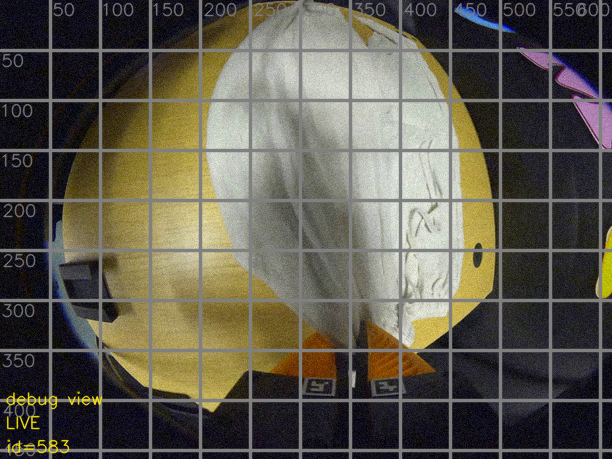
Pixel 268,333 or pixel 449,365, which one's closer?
pixel 268,333

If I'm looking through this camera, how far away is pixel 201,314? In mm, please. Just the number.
135

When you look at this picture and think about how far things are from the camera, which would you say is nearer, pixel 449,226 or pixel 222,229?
pixel 222,229

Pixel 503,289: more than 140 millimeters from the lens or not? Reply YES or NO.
YES.

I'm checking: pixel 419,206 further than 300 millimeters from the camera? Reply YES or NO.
NO.

